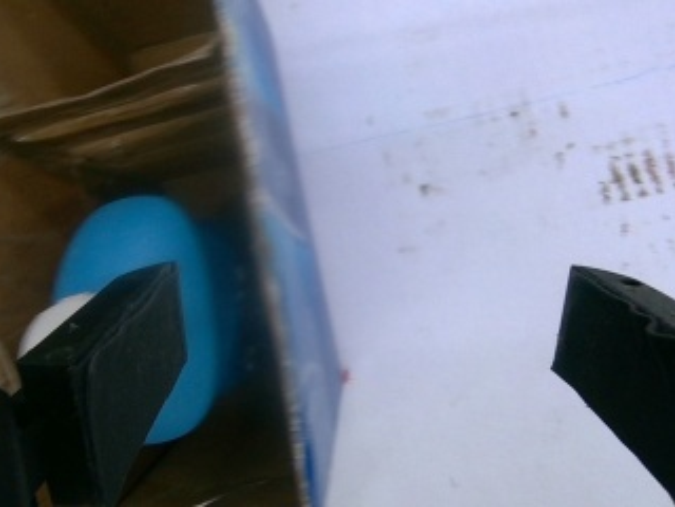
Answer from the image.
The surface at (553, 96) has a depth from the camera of 0.301m.
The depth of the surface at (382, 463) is 0.309m.
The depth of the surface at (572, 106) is 0.301m.
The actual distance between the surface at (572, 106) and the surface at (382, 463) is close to 0.267m.
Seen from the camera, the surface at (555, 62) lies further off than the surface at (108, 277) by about 0.154m.
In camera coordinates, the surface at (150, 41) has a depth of 0.294m.
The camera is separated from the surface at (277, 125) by 0.230m.
